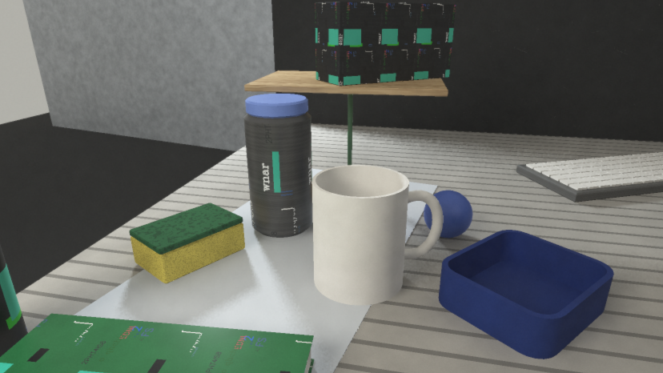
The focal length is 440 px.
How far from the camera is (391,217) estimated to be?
0.362 m

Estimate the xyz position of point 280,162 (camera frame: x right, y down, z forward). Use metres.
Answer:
(-0.053, -0.025, 0.466)

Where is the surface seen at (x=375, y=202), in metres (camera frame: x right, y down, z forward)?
(0.035, 0.012, 0.351)

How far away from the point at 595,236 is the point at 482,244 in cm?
18.5

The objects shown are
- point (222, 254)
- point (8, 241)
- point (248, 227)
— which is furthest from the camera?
point (8, 241)

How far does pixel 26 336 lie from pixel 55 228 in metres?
2.569

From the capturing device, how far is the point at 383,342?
34.1 cm

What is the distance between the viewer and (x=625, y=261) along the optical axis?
45.3 cm

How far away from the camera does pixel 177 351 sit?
301 millimetres

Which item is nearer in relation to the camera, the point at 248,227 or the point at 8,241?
the point at 248,227

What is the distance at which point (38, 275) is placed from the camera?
6.733 ft

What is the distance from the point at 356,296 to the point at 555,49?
75.1cm

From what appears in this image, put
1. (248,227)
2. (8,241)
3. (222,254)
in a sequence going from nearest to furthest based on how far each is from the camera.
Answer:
(222,254) → (248,227) → (8,241)

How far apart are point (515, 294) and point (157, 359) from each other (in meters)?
0.298

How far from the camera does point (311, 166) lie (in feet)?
1.635

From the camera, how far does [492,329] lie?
1.131ft

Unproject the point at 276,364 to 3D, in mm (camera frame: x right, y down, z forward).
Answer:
(-36, 117, 289)

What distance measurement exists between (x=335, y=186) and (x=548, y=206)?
0.329 metres

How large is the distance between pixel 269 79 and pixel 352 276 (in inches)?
12.21

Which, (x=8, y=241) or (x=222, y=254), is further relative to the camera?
(x=8, y=241)

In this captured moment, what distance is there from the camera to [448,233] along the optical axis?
0.482 m

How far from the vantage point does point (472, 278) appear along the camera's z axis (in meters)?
0.420
